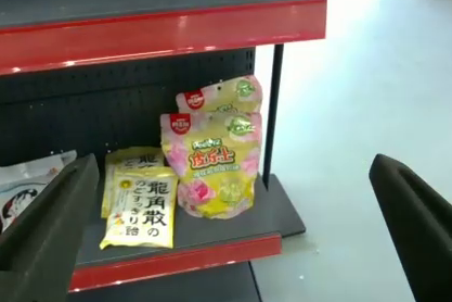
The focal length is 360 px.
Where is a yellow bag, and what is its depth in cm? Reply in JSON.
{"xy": [144, 188], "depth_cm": 72.0}
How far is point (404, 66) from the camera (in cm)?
201.1
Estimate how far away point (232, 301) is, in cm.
99.9
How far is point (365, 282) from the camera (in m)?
1.218
